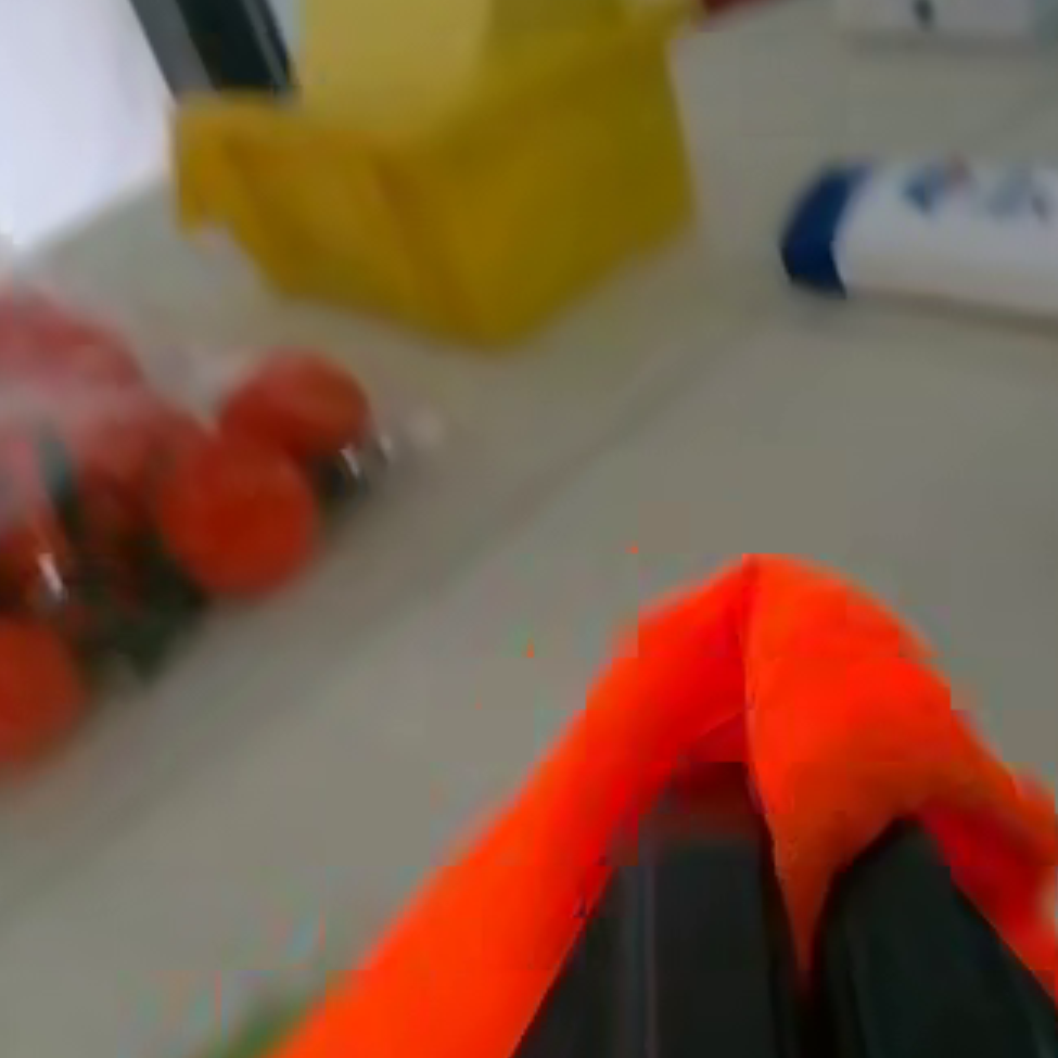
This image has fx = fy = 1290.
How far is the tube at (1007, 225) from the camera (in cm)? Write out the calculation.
Real size ≈ 4.0 cm
Edge pixels: (998, 310), (1015, 164)
Size in the image = sqrt((1015 - 998)^2 + (310 - 164)^2) = 147 px
Depth = focal length * real size / size in the image = 1290 * 4.0 / 147 = 35.1 cm
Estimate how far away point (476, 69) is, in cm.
38.8
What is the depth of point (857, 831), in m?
0.073
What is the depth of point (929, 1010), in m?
0.063
